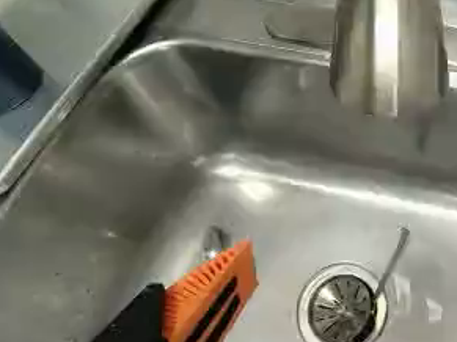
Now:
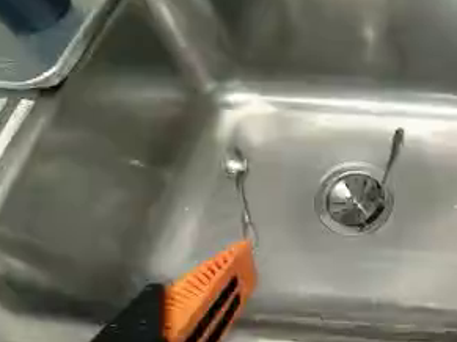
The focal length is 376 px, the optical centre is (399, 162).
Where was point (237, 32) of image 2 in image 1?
[235, 108]
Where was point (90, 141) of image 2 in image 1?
[39, 250]
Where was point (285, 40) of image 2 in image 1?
[286, 122]
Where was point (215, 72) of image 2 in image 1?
[207, 143]
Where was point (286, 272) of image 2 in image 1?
out of view
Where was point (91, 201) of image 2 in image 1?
[33, 319]
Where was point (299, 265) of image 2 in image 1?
out of view
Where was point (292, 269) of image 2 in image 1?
out of view
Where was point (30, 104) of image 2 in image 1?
out of view
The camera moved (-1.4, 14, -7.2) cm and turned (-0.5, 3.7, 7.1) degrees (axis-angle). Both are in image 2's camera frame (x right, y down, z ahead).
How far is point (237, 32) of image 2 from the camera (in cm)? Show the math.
Match in image 1: (235, 108)
Lens distortion: small
Without the rotation = (235, 108) rotated by (0.5, -3.7, -7.1) degrees = (199, 126)
Disparity in y = 126 − 32 = 94 px
Pixels from centre = 126 − 162 = -36 px
Depth = (focal length × move down − pixels from centre × move ahead) / disparity = (376 × 14 − (-36) × (-7.2)) / 94 = (5264 − 259.2) / 94 = 5004.8 / 94 = 53.2 cm
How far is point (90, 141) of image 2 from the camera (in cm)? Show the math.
Match in image 1: (39, 250)
Lens distortion: too large to triangulate
Estimated depth ≈ 38.7 cm
